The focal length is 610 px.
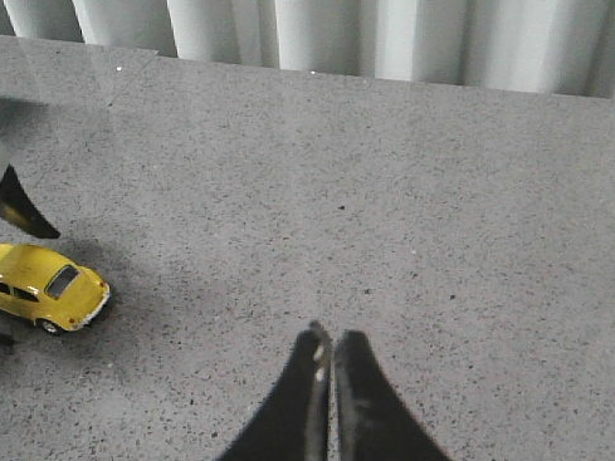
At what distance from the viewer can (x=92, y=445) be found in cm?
36.7

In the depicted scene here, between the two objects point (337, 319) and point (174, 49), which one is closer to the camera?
point (337, 319)

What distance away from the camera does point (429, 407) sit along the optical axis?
372 mm

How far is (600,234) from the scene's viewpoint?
47.0 cm

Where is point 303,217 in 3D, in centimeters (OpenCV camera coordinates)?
(-0.3, -1.0, 49.8)

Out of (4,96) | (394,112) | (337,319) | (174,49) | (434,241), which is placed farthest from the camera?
(174,49)

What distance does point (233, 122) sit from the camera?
23.79 inches

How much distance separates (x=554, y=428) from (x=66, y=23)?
2.302ft

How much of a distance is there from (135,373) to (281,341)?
3.70 inches

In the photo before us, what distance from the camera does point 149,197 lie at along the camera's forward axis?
1.721 ft

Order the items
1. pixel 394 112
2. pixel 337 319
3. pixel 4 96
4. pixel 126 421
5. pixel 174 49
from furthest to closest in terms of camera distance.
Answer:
1. pixel 174 49
2. pixel 4 96
3. pixel 394 112
4. pixel 337 319
5. pixel 126 421

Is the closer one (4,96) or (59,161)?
(59,161)

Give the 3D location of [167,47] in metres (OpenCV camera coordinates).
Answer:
(-0.167, -0.221, 0.740)

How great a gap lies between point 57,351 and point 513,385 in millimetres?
293

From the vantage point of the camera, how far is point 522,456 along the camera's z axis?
348 millimetres

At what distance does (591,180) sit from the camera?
51.6 centimetres

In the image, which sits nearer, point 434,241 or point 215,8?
point 434,241

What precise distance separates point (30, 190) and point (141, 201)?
0.100 meters

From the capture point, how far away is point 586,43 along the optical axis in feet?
1.979

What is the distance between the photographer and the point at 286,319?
42.5cm

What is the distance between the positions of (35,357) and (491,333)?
298 mm

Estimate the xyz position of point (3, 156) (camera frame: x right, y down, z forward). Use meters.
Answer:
(-0.161, -0.040, 0.334)

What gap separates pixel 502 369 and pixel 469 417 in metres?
0.041
